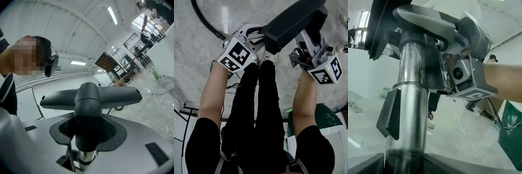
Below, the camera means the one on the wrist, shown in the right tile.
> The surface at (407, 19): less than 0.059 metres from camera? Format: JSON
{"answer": false}
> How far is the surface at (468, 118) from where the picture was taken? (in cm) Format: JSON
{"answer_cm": 187.4}
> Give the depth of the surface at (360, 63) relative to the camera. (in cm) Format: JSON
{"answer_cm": 92.8}
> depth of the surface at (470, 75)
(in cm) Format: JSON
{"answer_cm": 14.3}
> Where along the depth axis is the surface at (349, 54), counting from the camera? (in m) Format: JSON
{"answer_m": 0.929}
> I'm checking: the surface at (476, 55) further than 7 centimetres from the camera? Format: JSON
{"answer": true}
